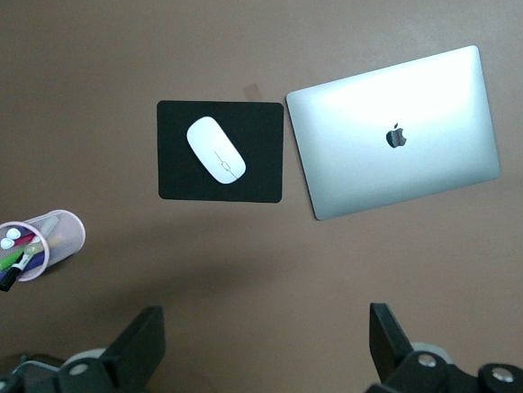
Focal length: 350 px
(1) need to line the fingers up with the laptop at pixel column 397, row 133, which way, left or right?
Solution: Right
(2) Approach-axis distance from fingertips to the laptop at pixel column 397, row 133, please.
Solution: Around 0.393 meters
